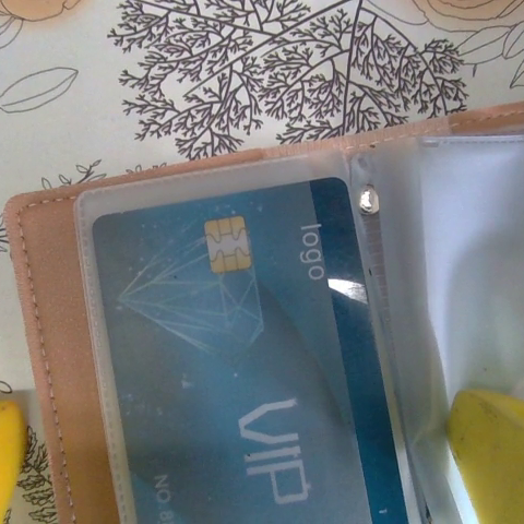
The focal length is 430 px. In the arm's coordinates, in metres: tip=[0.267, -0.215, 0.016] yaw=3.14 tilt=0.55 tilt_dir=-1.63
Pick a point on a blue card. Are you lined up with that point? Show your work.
Blue card: pixel (253, 412)
Where the gripper would land: (235, 418)
Offset right in the image ~ 0.004 m
Offset up in the image ~ 0.003 m
Image right, in the arm's axes = (cos(yaw), sin(yaw)) = (cos(3.14), sin(3.14)) = (-1.000, 0.002)
Image up, in the arm's axes = (-sin(yaw), cos(yaw)) = (-0.002, -1.000)
Move = offset right * image right + offset up * image up = 0.004 * (-1.000, 0.002) + 0.003 * (-0.002, -1.000) = (-0.004, -0.003) m
Goal = tip + move = (0.267, -0.215) + (-0.004, -0.003) = (0.263, -0.218) m
Length of the move = sqrt((-0.004)**2 + (-0.003)**2) = 0.005 m
Lined up (within 0.02 m)? 0.005 < 0.02, so yes
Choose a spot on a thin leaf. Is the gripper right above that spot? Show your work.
Thin leaf: pixel (35, 90)
Where the gripper would land: (235, 418)
Offset right in the image ~ -0.046 m
Offset up in the image ~ 0.077 m
Image right, in the arm's axes = (cos(yaw), sin(yaw)) = (cos(3.14), sin(3.14)) = (-1.000, 0.002)
Image up, in the arm's axes = (-sin(yaw), cos(yaw)) = (-0.002, -1.000)
Move = offset right * image right + offset up * image up = -0.046 * (-1.000, 0.002) + 0.077 * (-0.002, -1.000) = (0.046, -0.077) m
Goal = tip + move = (0.267, -0.215) + (0.046, -0.077) = (0.313, -0.292) m
Length of the move = sqrt(0.046**2 + (-0.077)**2) = 0.090 m
Lined up (within 0.02 m)? 0.090 >= 0.02, so no
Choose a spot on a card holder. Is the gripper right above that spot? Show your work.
Card holder: pixel (43, 221)
Where the gripper would land: (235, 418)
Offset right in the image ~ -0.042 m
Offset up in the image ~ 0.045 m
Image right, in the arm's axes = (cos(yaw), sin(yaw)) = (cos(3.14), sin(3.14)) = (-1.000, 0.002)
Image up, in the arm's axes = (-sin(yaw), cos(yaw)) = (-0.002, -1.000)
Move = offset right * image right + offset up * image up = -0.042 * (-1.000, 0.002) + 0.045 * (-0.002, -1.000) = (0.042, -0.045) m
Goal = tip + move = (0.267, -0.215) + (0.042, -0.045) = (0.309, -0.260) m
Length of the move = sqrt(0.042**2 + (-0.045)**2) = 0.062 m
Lined up (within 0.02 m)? 0.062 >= 0.02, so no
